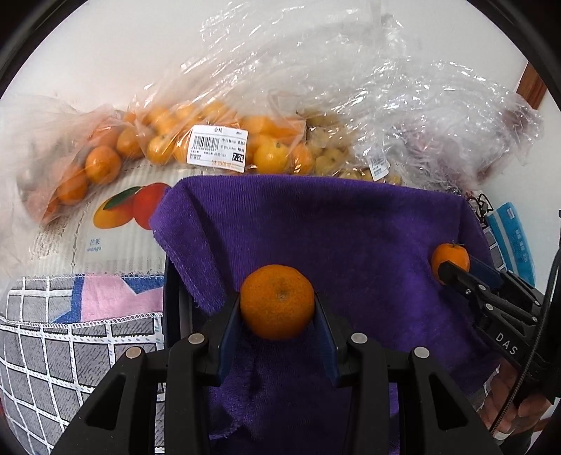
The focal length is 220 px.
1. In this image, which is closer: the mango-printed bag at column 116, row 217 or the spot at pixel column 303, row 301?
spot at pixel column 303, row 301
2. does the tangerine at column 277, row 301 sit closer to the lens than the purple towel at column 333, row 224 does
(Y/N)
Y.
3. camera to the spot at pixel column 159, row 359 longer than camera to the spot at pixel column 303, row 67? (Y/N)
N.
